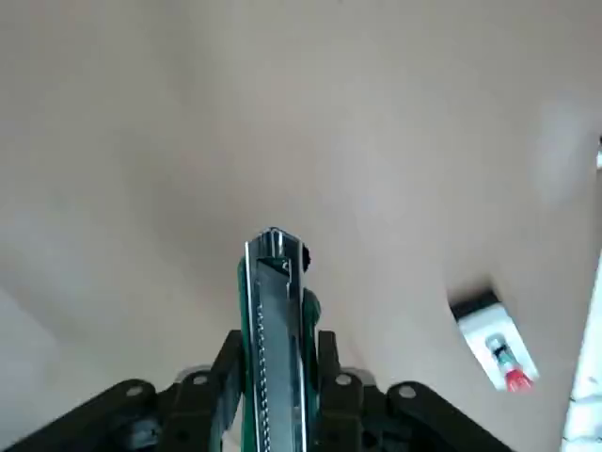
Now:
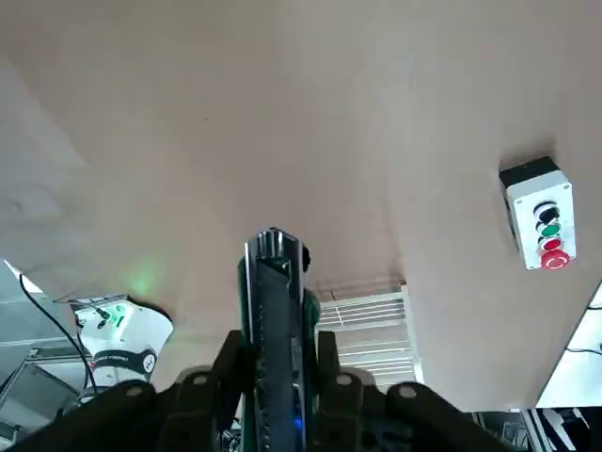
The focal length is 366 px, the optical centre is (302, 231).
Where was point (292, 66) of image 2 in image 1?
[244, 241]
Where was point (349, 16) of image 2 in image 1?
[289, 203]
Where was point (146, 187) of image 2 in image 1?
[120, 343]
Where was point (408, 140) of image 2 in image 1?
[361, 287]
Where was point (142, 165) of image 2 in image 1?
[115, 326]
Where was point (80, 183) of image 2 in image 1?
[56, 345]
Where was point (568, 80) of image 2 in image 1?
[492, 231]
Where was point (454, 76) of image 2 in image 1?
[391, 237]
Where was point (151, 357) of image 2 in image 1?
out of view
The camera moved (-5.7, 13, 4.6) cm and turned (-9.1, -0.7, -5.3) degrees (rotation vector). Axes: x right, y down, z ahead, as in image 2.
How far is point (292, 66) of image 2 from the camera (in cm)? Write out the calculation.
Same point in image 1: (244, 241)
Lens distortion: small
With the camera's turn undone = (244, 241) rotated by (9.1, 0.7, 5.3) degrees = (250, 177)
Disparity in y = 177 - 66 = 111 px
Pixels from centre = 177 - 231 = -54 px
Depth = (focal length * move down - pixels from centre * move ahead) / disparity = (366 * 13 - (-54) * 4.6) / 111 = (4758 - (-248.4)) / 111 = 5006.4 / 111 = 45.1 cm
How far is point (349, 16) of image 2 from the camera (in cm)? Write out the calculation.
Same point in image 1: (289, 203)
Lens distortion: small
With the camera's turn undone = (289, 203) rotated by (9.1, 0.7, 5.3) degrees = (299, 142)
Disparity in y = 142 - 16 = 126 px
Pixels from centre = 142 - 231 = -89 px
Depth = (focal length * move down - pixels from centre * move ahead) / disparity = (366 * 13 - (-89) * 4.6) / 126 = (4758 - (-409.4)) / 126 = 5167.4 / 126 = 41.0 cm
